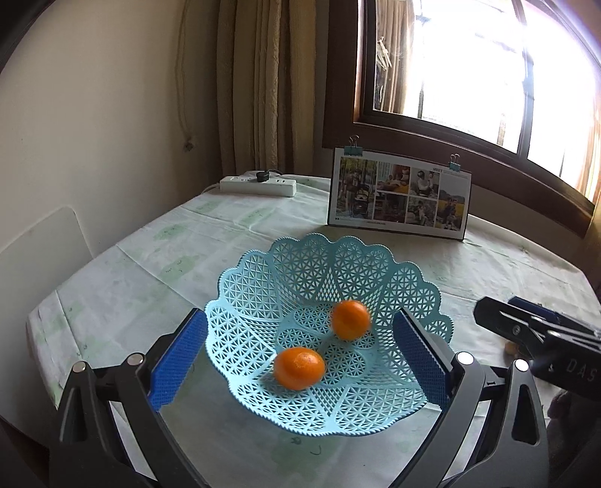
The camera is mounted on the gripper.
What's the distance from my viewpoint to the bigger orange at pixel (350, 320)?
approximately 20.0 centimeters
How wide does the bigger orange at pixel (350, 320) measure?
approximately 3.8 centimeters
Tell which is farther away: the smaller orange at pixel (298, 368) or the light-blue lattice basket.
the light-blue lattice basket
